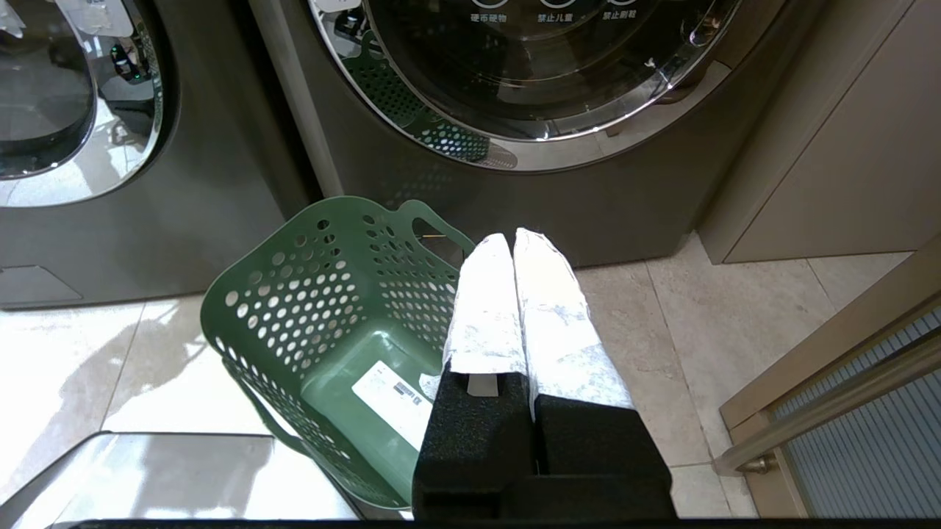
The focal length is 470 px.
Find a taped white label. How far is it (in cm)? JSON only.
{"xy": [393, 399], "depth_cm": 78.3}
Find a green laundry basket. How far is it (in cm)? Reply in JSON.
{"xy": [325, 314], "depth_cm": 75.8}
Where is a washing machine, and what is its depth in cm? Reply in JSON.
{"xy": [155, 177], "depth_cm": 65.9}
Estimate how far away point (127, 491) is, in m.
0.701
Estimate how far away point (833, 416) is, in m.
0.465
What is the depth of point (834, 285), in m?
0.896
